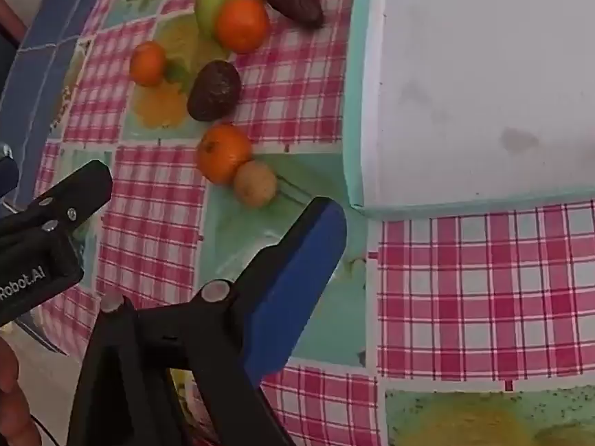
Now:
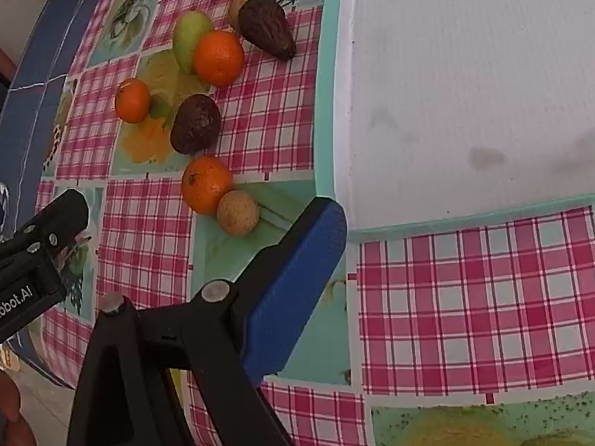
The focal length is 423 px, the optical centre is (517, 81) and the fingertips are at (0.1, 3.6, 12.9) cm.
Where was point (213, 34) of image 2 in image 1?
[237, 0]
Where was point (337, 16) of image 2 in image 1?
out of view
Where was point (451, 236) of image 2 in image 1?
[479, 219]
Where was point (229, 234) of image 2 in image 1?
[245, 205]
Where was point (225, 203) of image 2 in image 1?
[243, 174]
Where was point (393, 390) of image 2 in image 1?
[409, 374]
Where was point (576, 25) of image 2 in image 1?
out of view
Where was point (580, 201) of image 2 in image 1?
out of view
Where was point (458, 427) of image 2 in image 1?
[474, 413]
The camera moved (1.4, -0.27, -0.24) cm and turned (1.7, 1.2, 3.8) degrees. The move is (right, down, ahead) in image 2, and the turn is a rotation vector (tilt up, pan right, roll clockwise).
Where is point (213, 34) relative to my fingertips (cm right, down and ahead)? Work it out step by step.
In image 1: (237, 0)
Lens distortion: too large to triangulate
Estimated depth ≈ 22.6 cm
Right of the camera ≈ -20.2 cm
Down from the camera ≈ -3.1 cm
From the fingertips = (right, down, depth) − fingertips = (-20.2, -3.1, 22.6) − (0.1, 3.6, 12.9) = (-20.3, -6.7, 9.7) cm
Between the fingers? no
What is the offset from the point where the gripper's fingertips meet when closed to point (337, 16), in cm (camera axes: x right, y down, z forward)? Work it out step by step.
In image 1: out of view, so can't triangulate
Estimated depth ≈ 23.8 cm
Right of the camera ≈ -10.9 cm
Down from the camera ≈ -3.9 cm
From the fingertips = (right, down, depth) − fingertips = (-10.9, -3.9, 23.8) − (0.1, 3.6, 12.9) = (-11.0, -7.5, 10.9) cm
Between the fingers? no
